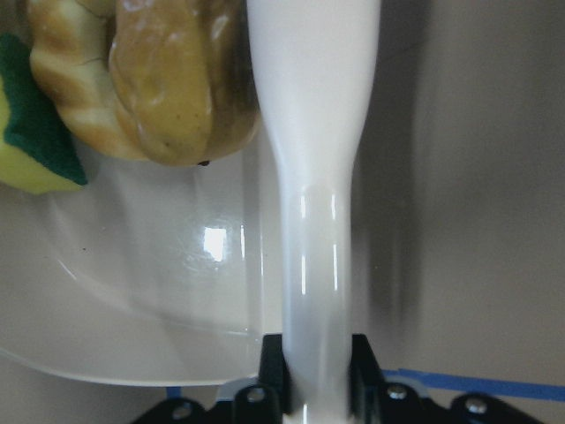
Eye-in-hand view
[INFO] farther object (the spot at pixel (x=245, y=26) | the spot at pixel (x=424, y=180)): the spot at pixel (x=424, y=180)
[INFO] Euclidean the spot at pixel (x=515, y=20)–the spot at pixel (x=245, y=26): 11.7 cm
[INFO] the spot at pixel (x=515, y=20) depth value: 17.7 cm
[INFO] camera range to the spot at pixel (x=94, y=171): 23.1 cm
